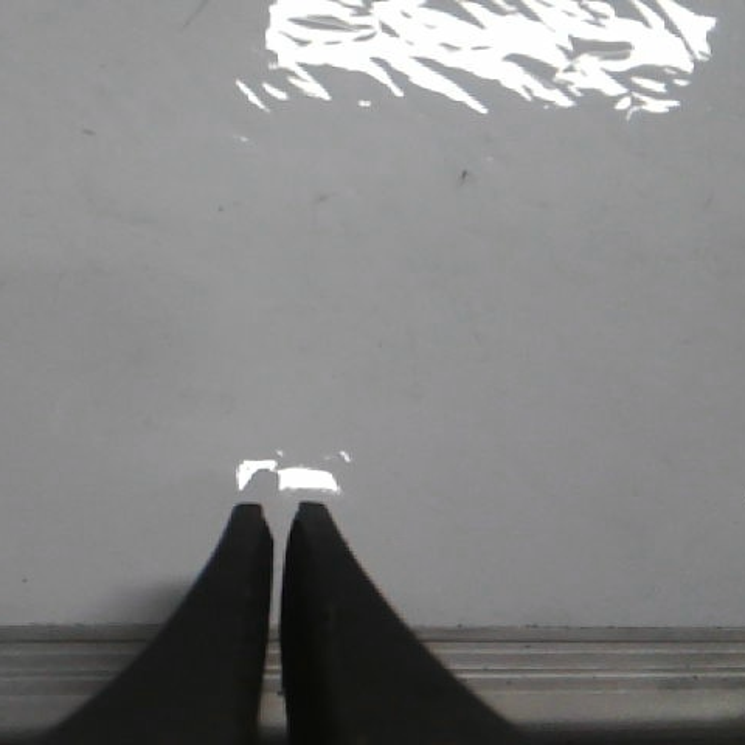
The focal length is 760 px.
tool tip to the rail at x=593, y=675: 0.07 meters
